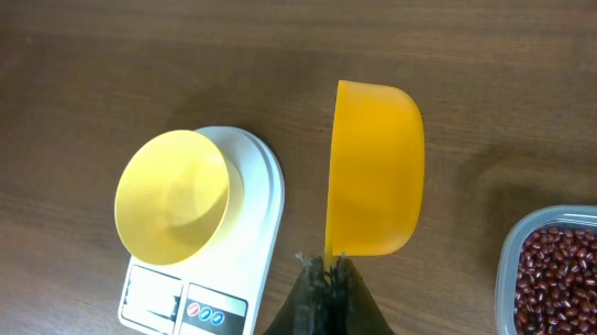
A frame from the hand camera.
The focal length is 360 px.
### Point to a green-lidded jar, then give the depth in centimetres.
not in the image

